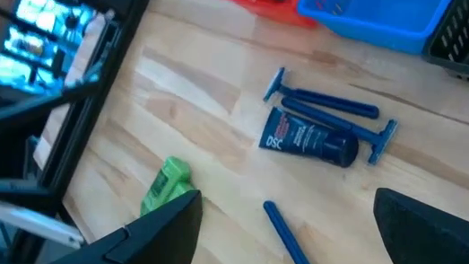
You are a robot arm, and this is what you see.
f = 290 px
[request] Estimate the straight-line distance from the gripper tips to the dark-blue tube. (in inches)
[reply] 6.7
